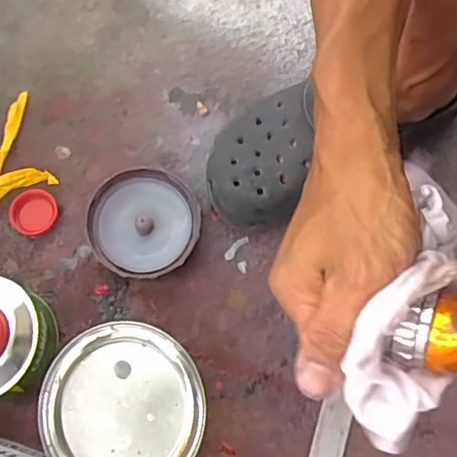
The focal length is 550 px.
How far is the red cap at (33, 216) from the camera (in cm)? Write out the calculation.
Edges: (8, 213), (59, 213)
Real size ≈ 5.1 cm
Apparent size = 59 - 8 = 51 px
Distance from the camera = focal length * real size / apparent size = 550 * 5.1 / 51 = 55.0 cm
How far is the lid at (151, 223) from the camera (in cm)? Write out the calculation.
Edges: (86, 223), (201, 223)
Real size ≈ 11.2 cm
Apparent size = 201 - 86 = 115 px
Distance from the camera = focal length * real size / apparent size = 550 * 11.2 / 115 = 53.6 cm
